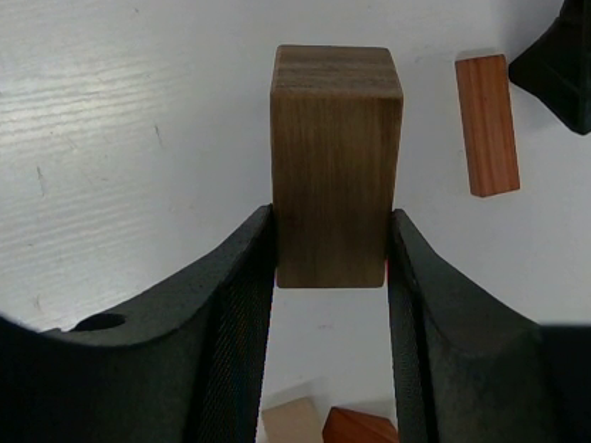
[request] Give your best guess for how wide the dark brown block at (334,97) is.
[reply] My estimate is 29 millimeters.
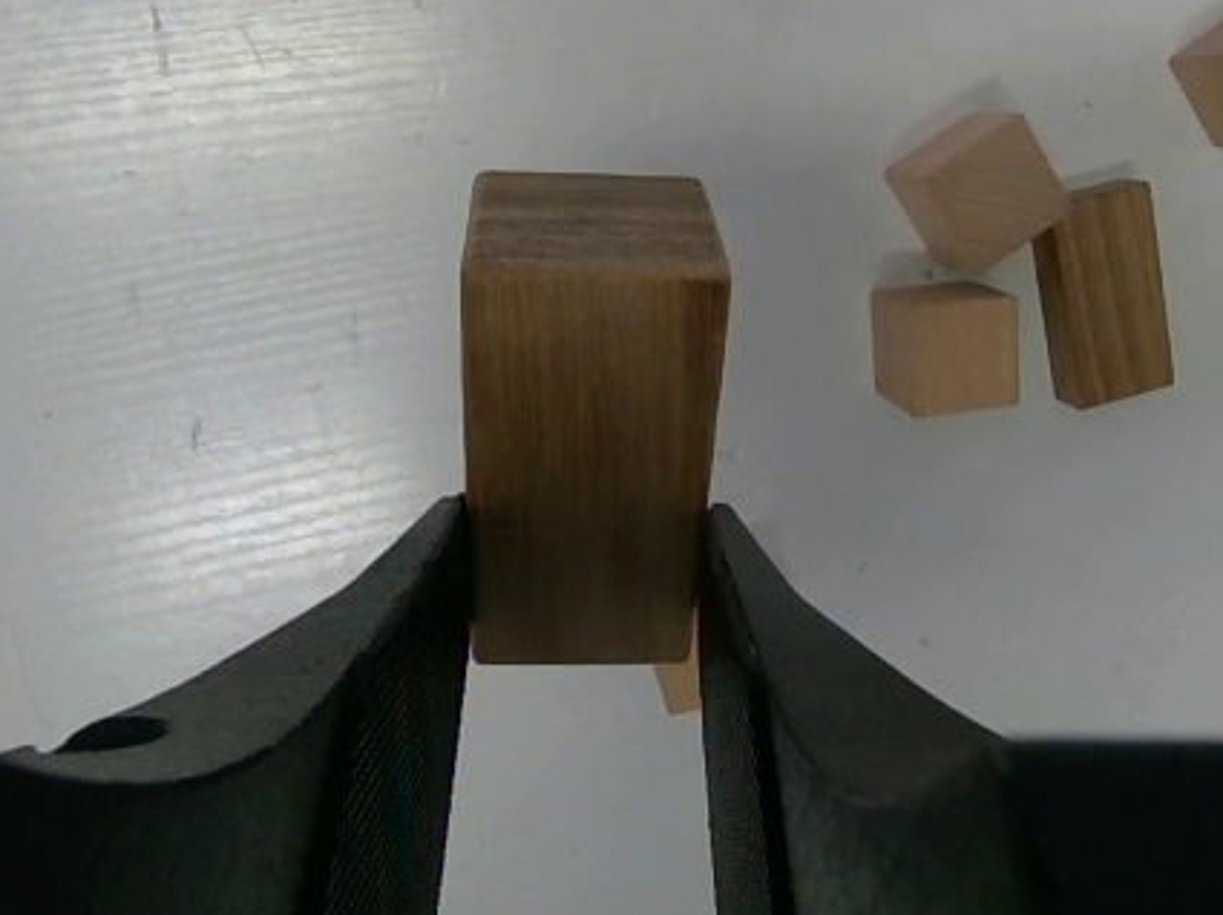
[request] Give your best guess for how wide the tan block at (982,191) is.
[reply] My estimate is 36 millimeters.
